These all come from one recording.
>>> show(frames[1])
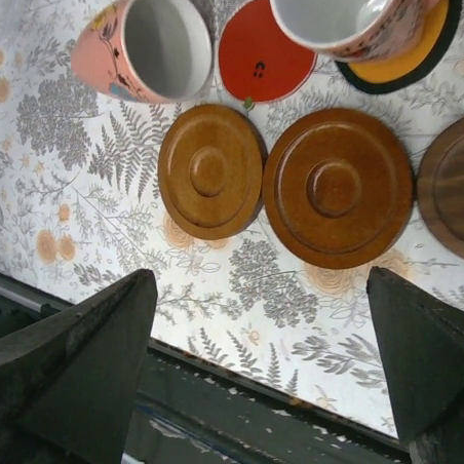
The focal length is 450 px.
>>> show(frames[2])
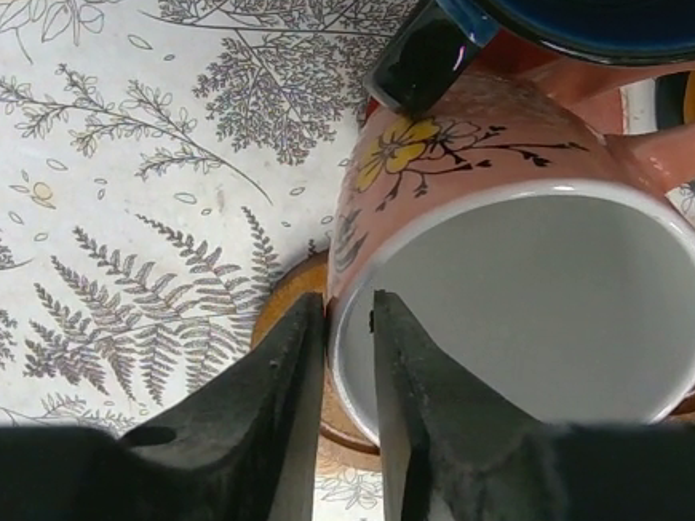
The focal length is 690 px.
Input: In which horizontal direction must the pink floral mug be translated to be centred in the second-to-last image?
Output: Right.
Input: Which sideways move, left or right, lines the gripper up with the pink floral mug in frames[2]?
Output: Right.
